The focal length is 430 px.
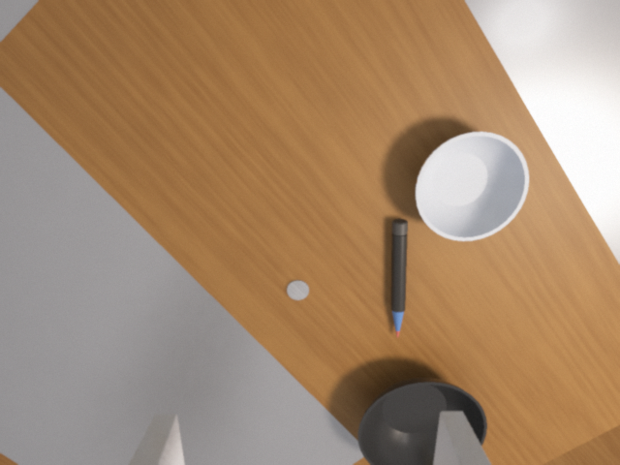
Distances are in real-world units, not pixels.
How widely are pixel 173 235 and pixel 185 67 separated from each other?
0.475ft

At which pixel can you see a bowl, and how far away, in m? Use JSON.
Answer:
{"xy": [472, 186], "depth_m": 0.373}

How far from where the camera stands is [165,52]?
0.335 metres

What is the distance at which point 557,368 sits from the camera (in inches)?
17.71

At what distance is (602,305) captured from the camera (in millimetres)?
423

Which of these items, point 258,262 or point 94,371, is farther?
point 94,371

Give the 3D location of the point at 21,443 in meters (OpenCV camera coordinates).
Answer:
(-0.320, 0.234, 0.479)

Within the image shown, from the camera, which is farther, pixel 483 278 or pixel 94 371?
pixel 94 371

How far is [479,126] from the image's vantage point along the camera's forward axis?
35.8 cm

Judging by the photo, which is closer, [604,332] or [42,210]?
[42,210]

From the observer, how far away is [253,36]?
1.087 feet

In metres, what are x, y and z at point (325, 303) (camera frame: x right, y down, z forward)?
(0.015, 0.069, 0.418)

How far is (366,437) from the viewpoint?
44.6cm

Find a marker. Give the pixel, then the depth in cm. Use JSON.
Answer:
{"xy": [398, 270], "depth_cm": 39.1}

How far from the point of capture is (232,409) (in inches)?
18.31

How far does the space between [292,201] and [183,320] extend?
16.3 centimetres

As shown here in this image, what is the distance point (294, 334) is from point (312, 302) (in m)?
0.040

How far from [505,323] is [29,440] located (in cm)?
52.6

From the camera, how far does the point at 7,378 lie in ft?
1.465

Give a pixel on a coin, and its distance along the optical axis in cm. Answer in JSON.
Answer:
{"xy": [297, 290], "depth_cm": 41.0}
